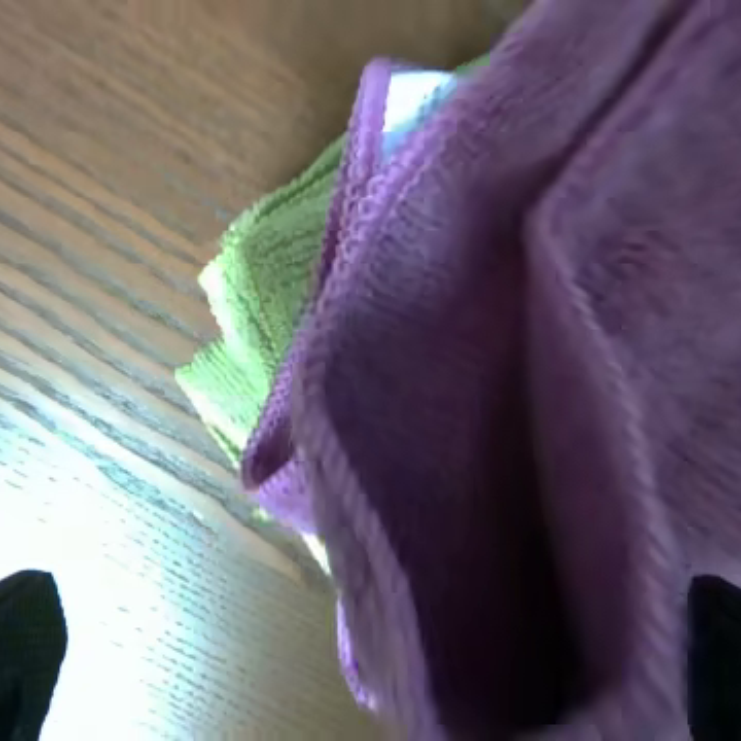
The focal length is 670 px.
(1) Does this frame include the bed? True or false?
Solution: False.
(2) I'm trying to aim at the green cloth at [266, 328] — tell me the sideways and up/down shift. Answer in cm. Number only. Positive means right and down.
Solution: (-2.3, -1.0)
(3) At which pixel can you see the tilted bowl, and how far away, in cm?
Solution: Not in this picture.
